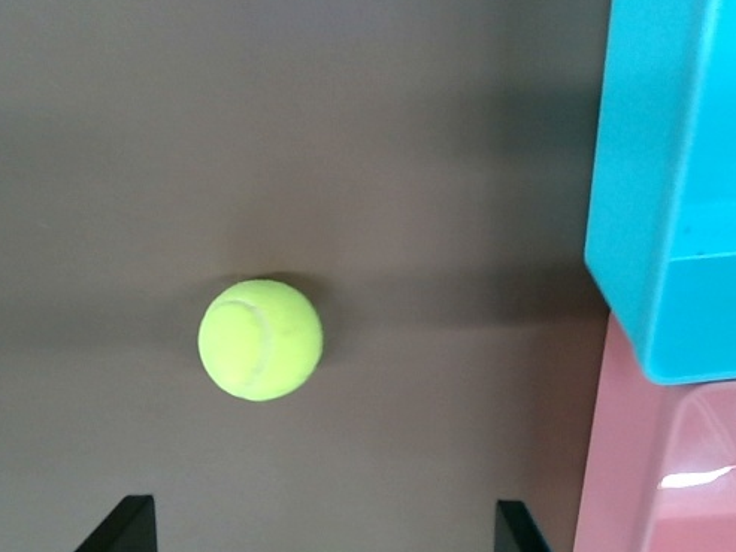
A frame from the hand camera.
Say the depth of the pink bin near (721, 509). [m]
0.451 m.
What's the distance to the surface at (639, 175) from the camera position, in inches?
10.0 in.
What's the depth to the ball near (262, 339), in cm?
30.2 cm.
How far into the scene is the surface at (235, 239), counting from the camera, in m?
0.338 m.
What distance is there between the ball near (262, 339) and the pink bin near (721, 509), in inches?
15.8 in.
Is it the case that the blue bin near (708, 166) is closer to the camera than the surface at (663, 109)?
Nope.
